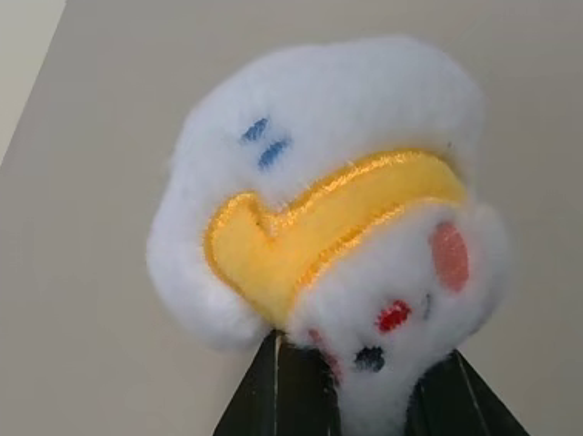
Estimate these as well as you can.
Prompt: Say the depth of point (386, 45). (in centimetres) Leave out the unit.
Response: 8.9

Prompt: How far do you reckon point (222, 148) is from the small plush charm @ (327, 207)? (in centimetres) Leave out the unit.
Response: 1.9

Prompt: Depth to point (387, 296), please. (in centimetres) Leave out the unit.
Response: 6.7

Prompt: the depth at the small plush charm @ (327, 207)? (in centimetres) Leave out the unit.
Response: 7.3

